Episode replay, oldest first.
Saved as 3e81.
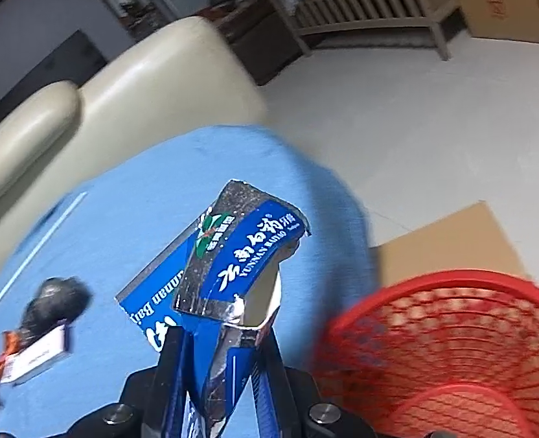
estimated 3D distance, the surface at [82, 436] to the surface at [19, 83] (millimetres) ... 4919
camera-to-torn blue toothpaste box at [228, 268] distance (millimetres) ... 110
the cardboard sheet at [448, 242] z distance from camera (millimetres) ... 451
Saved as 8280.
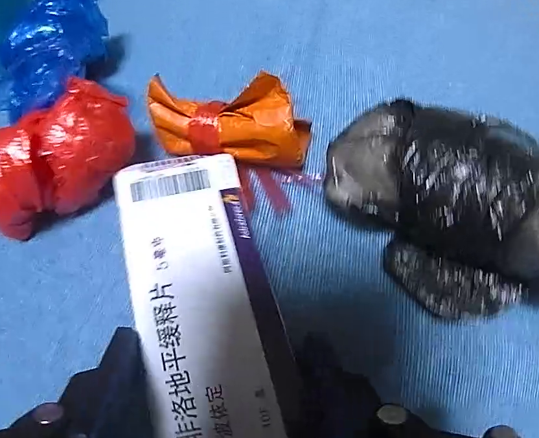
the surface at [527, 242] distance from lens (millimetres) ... 99
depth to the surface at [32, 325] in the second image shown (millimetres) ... 133
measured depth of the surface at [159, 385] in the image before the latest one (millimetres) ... 84
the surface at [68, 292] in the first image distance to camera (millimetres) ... 415
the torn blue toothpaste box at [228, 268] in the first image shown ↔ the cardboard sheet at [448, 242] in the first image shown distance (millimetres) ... 412
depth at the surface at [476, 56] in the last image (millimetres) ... 224
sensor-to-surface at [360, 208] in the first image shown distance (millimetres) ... 445
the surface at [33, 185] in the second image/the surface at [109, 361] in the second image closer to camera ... surface at [109, 361] in the second image
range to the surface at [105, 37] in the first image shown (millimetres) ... 4065
